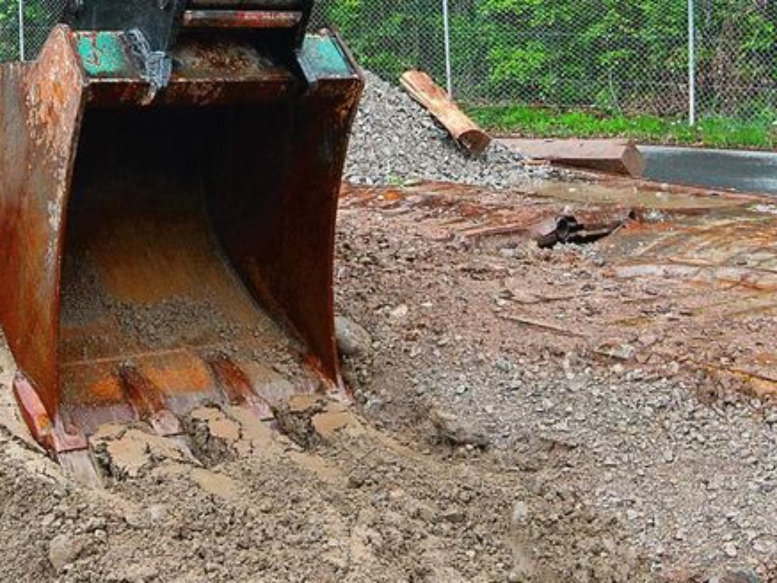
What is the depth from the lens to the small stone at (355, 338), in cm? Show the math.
Edge pixels: (347, 317), (347, 357)
True span across the line of sight ≈ 14.8 cm
Apparent span = 357 − 317 = 40 px
Focal length ≈ 1520 px
Depth = focal length × true span / apparent span = 1520 × 14.8 / 40 = 562.4 cm
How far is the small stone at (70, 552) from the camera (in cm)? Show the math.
Edge pixels: (48, 547), (86, 547)
True span across the line of sight ≈ 10.6 cm
Apparent span = 86 − 48 = 38 px
Depth = focal length × true span / apparent span = 1520 × 10.6 / 38 = 424.0 cm
